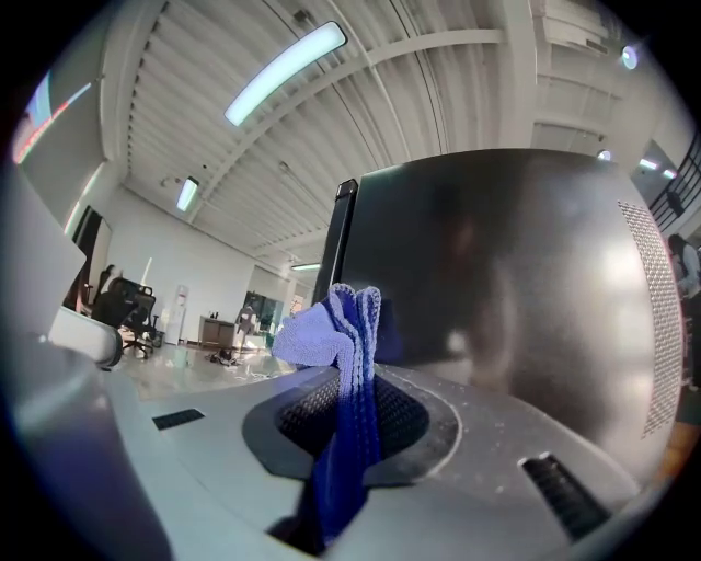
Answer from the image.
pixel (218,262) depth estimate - 371.9 centimetres.
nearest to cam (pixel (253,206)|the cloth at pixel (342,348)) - The cloth at pixel (342,348).
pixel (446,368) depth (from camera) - 8.3 centimetres.
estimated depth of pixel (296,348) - 8.9 centimetres.
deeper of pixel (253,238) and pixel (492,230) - Pixel (253,238).
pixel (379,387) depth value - 8.6 centimetres.
